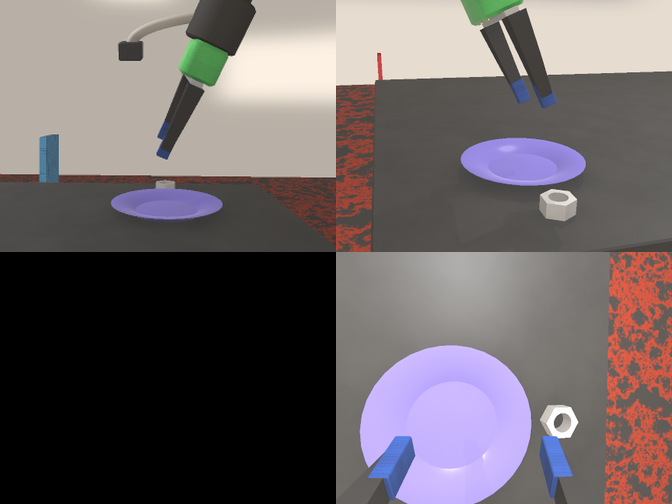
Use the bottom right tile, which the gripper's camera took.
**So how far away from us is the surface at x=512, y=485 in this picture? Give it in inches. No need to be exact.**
9 inches.

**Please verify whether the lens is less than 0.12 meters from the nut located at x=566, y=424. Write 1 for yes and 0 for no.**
0

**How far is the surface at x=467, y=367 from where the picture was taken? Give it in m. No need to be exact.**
0.19 meters.

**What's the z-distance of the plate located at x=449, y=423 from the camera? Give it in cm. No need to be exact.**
20 centimeters.

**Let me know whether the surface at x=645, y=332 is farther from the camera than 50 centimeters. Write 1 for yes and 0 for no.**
1

